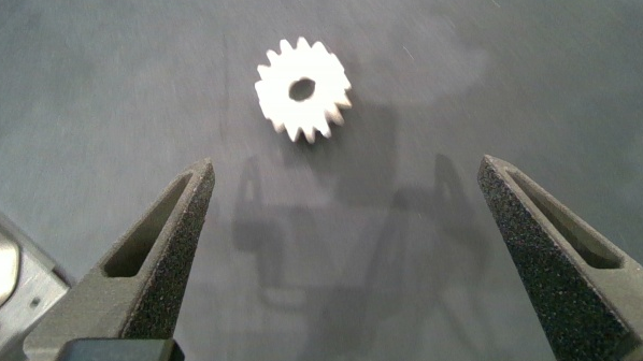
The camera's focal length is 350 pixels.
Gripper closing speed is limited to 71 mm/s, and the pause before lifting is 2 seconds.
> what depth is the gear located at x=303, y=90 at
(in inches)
6.5 inches
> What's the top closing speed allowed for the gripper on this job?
The gripper may close at no more than 71 mm/s.
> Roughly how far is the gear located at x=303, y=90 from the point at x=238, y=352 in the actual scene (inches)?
6.5 inches
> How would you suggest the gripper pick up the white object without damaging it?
Centre the fingers on either side of it and close them gently so the teeth aren't chipped.
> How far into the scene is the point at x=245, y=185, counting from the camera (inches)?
7.7 inches
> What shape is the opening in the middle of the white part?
A round hole
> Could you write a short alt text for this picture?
A small white toothed gear lies on a dark grey surface in front of two open gripper fingers.
